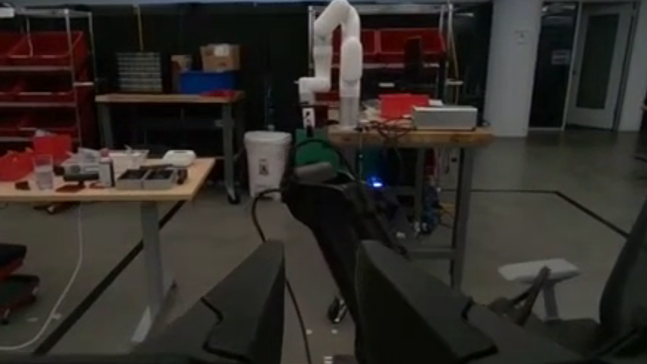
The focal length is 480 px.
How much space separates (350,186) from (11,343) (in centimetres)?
238.3

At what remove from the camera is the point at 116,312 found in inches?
102.04

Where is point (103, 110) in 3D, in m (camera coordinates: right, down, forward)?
(-2.078, -0.673, 4.383)

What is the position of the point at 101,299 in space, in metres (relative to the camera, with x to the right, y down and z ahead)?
(-1.305, 0.691, 2.726)

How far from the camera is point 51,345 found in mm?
2252

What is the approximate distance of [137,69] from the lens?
443.8 cm

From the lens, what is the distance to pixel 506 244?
3.528 metres

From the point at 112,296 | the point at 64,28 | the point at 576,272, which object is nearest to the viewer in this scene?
the point at 576,272

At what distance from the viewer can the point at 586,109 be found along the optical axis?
642.6 centimetres

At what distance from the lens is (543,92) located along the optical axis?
6.335 meters

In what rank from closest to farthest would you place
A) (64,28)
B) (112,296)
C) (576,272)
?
(576,272)
(112,296)
(64,28)

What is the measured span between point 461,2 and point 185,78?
351.0 centimetres

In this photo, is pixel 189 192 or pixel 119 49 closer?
pixel 189 192

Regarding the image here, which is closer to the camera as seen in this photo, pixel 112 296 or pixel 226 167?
pixel 112 296

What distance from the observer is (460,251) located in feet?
8.341

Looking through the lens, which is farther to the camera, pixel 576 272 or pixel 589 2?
pixel 589 2

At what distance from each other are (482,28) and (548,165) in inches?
72.36

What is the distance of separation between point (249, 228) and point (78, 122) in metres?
1.951

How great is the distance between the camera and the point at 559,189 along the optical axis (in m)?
4.791

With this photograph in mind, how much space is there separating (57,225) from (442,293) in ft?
14.326

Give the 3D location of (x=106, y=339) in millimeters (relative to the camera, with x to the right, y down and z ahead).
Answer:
(-1098, 797, 2340)

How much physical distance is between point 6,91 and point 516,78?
569.6 cm

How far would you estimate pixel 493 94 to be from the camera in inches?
244.14
